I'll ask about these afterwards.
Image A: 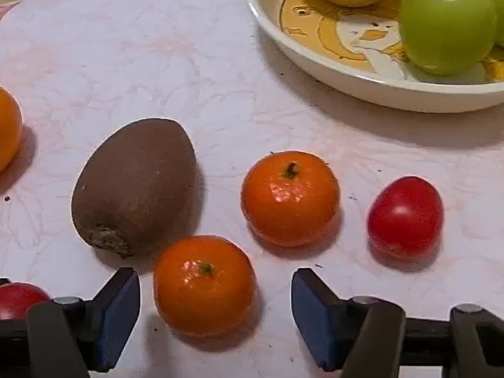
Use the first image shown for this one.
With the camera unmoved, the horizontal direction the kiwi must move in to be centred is right.
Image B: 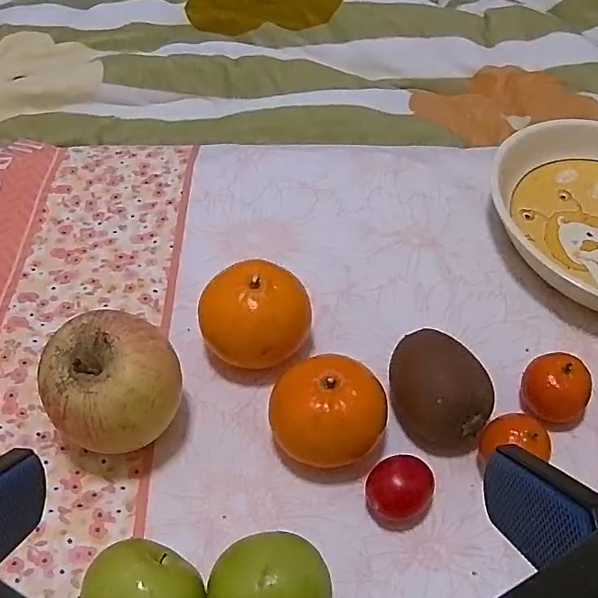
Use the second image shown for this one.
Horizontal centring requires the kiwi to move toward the left.
